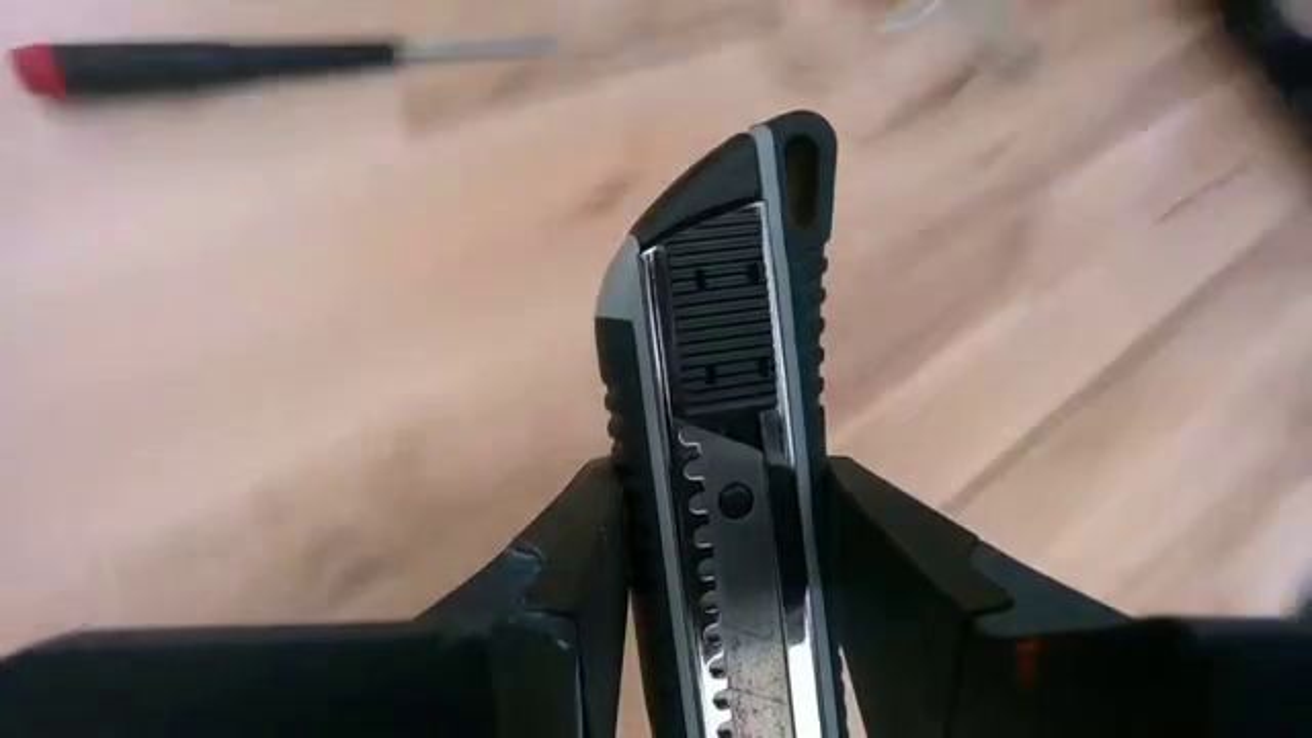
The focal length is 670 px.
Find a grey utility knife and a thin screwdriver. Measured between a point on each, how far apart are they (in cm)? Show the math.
Grey utility knife: at (712, 294), depth: about 9.0 cm
Thin screwdriver: at (66, 70), depth: about 20.1 cm
Gap in the image plane: about 20.6 cm
Depth gap = 20.1 - 9.0 = 11.1 cm
Straight-line distance = sqrt(gap in the image plane^2 + depth gap^2) = sqrt(20.6^2 + 11.1^2) = 23.4 cm
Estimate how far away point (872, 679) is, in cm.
7.9
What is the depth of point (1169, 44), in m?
0.400
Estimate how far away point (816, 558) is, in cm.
9.3
